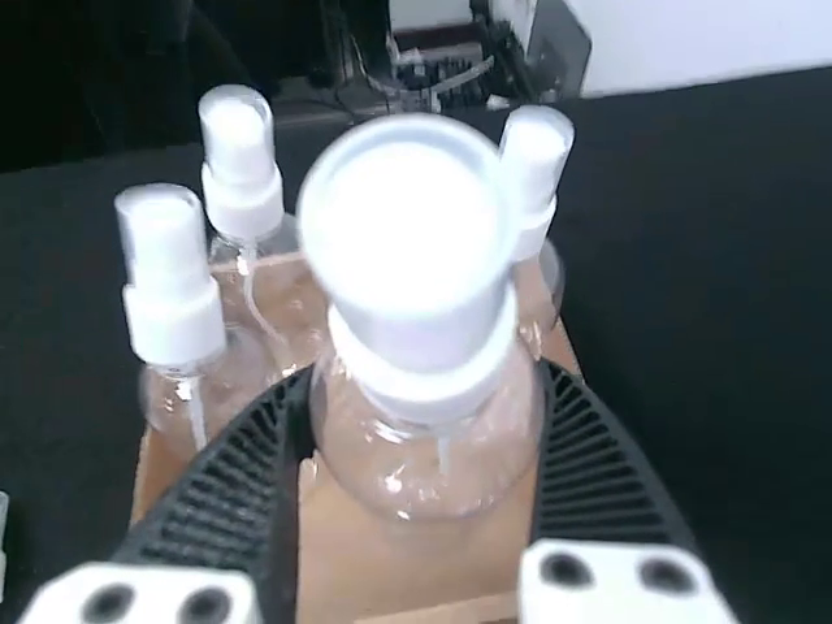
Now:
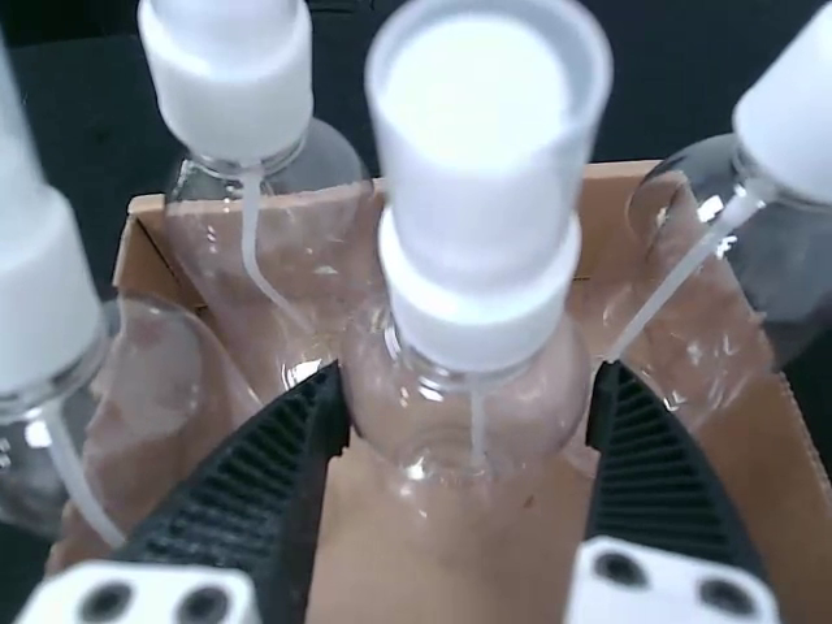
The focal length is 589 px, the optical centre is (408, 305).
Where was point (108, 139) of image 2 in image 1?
hidden
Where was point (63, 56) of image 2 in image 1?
[95, 169]
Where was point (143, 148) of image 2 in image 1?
hidden
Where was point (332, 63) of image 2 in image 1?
[296, 166]
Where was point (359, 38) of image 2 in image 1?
[315, 147]
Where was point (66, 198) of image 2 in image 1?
[107, 271]
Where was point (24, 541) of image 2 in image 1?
[94, 502]
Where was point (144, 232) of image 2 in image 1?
hidden
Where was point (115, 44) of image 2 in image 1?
[134, 159]
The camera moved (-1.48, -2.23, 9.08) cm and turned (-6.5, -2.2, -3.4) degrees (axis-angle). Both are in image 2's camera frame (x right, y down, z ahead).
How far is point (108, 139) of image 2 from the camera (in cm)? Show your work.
Match in image 1: hidden, so can't triangulate
Depth by eye ≈ 24.8 cm
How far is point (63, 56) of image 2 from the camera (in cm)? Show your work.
Match in image 1: (95, 169)
Lens distortion: small
Corrected for the turn = (95, 169) rotated by (6.5, 2.2, 3.4) degrees = (124, 82)
Shift in x = 124 - 63 = 61 px
Pixels from centre = 124 - 408 = -284 px
Depth = (focal length * move right - pixels from centre * move ahead) / shift = (589 * (-1.48) - (-284) * 9.08) / 61 = (-871.72 - (-2578.72)) / 61 = 1707 / 61 = 28.0 cm
